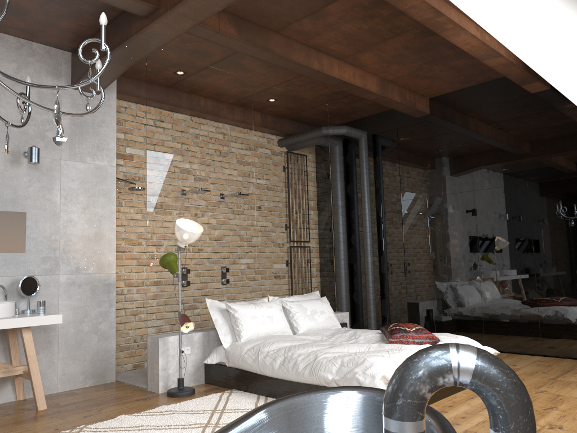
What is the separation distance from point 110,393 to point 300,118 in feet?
13.0

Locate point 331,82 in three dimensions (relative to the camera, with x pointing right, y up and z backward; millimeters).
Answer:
(475, 1499, -5575)

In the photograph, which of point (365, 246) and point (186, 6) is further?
point (365, 246)

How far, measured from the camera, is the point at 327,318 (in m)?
5.61

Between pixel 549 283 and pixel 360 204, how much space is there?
9.37ft

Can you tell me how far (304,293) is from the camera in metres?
6.32

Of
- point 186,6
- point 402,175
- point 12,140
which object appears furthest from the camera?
point 402,175

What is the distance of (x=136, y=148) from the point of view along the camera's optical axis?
601cm

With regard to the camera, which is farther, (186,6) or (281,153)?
(281,153)

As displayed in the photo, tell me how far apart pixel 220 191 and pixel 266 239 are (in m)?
0.85

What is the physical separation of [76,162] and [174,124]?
105 cm

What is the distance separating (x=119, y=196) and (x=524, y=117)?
4896 mm

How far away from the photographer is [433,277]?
22.1ft

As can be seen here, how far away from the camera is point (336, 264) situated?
757 centimetres

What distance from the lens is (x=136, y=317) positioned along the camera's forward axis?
5793 millimetres

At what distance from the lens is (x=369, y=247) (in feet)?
23.7

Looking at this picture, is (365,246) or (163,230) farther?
(365,246)

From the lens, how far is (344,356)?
12.8 feet

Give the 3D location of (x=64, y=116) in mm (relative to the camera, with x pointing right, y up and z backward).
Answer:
(-2243, 996, -5005)

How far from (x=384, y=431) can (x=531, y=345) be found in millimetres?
5401

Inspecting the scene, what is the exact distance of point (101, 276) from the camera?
5.12m

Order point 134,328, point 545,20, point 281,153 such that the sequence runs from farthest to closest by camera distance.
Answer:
point 281,153 > point 134,328 > point 545,20

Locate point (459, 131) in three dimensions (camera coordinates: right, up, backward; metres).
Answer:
(2.25, 1.12, -6.57)
